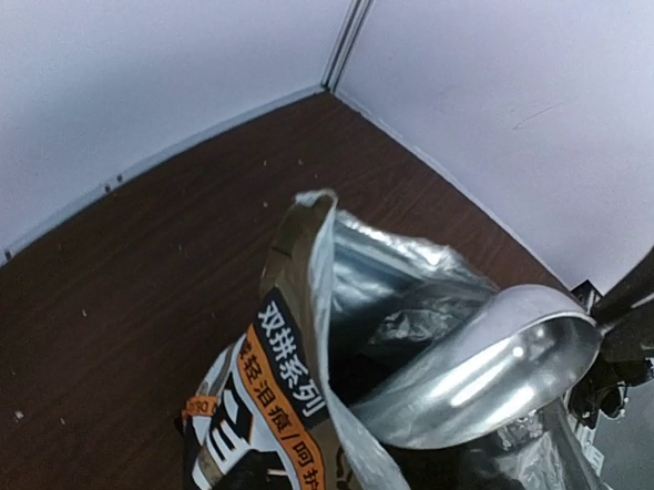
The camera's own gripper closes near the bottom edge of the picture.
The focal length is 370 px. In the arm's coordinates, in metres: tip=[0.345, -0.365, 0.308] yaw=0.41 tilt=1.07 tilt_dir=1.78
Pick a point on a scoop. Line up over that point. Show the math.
Scoop: pixel (529, 344)
Where the gripper would land: (338, 477)
Offset right in the picture ≈ 0.061 m
Offset up in the picture ≈ 0.043 m
Picture right, in the arm's axes = (cos(yaw), sin(yaw)) = (cos(0.41), sin(0.41)) = (0.917, 0.399)
Picture up, in the arm's axes = (-sin(yaw), cos(yaw)) = (-0.399, 0.917)
Move = offset right · picture right + offset up · picture up = 0.061 · (0.917, 0.399) + 0.043 · (-0.399, 0.917) = (0.039, 0.064) m
Goal = tip + move = (0.345, -0.365) + (0.039, 0.064) = (0.384, -0.301) m
Distance to move = √(0.039² + 0.064²) = 0.075 m
Already lined up (within 0.02 m)? 0.075 ≥ 0.02, so no
